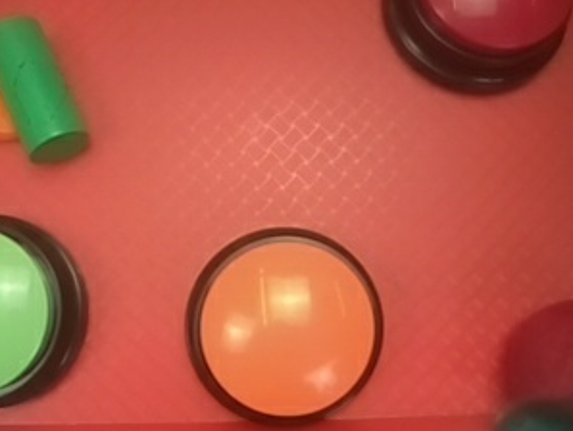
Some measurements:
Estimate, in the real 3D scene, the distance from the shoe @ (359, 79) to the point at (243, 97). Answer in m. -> I can't spot any shoe.
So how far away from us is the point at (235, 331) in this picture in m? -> 0.247m.
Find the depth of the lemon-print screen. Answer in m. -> I don't see the lemon-print screen anywhere in the frame.
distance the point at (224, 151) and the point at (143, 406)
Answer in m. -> 0.121m.
